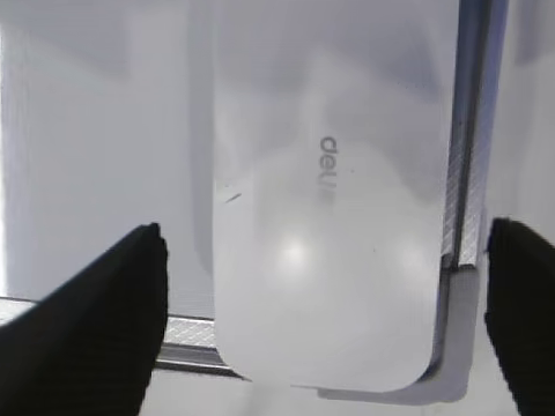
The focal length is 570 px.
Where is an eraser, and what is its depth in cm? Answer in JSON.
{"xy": [333, 113], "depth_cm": 14.2}
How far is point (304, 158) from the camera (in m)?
0.144
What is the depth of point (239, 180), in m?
0.146
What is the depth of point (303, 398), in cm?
20.5
